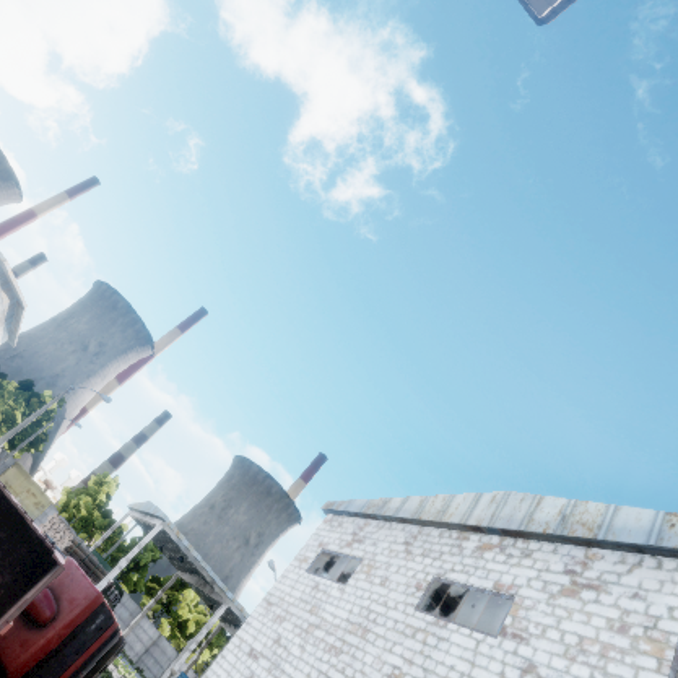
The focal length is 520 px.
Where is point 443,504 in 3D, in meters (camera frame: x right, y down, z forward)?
(3.09, 5.00, 17.44)

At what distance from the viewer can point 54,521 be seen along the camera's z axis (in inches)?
1384

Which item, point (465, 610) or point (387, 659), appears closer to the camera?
point (387, 659)

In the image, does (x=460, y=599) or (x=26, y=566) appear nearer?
(x=26, y=566)

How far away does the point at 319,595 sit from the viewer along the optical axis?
1851 centimetres

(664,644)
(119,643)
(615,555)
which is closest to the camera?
(664,644)

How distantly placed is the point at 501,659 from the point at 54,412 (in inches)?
2359

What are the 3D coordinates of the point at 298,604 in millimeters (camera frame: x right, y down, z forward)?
(-1564, 8835, 18962)

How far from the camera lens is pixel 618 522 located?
41.2ft

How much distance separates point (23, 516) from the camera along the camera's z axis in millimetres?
13588

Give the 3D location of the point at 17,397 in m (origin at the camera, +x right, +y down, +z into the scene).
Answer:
(-33.72, 5.81, 52.16)

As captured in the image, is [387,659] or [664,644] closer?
[664,644]

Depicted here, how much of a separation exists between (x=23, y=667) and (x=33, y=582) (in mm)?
2367

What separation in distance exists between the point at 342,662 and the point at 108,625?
7.13 metres

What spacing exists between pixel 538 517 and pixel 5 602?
1385 cm

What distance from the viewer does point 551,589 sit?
12734 millimetres

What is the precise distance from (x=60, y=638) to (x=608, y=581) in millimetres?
14110

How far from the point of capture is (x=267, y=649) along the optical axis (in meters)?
18.0

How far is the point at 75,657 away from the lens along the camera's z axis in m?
15.6

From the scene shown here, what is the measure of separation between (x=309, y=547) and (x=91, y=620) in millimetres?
8255

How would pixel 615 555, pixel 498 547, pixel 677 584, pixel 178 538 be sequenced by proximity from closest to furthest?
pixel 677 584, pixel 615 555, pixel 498 547, pixel 178 538

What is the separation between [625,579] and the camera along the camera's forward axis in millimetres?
11775

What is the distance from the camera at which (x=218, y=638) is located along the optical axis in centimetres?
6316
